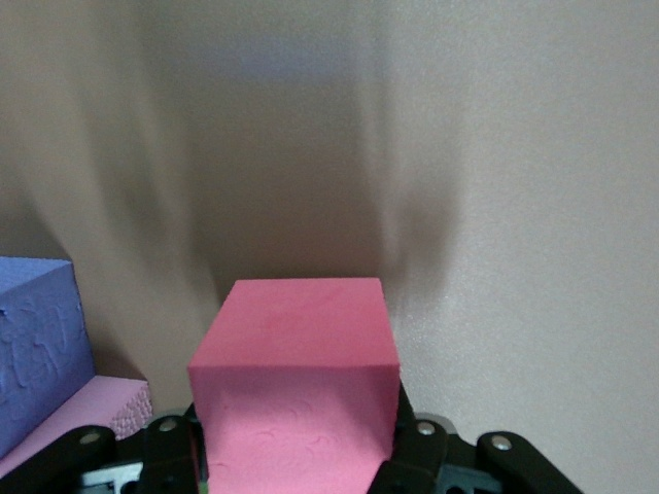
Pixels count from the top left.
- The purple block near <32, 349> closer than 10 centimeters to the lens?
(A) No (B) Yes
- A
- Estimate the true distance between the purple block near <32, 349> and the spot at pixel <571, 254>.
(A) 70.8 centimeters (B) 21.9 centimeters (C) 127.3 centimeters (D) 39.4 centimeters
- B
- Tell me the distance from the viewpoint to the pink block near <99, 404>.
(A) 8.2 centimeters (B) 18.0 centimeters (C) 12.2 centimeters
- B
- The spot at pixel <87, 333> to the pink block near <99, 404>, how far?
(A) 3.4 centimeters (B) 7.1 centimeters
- A
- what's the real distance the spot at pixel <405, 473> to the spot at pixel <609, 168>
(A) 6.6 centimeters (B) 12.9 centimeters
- B
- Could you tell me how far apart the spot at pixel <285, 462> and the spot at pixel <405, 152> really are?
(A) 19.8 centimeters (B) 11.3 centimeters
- B
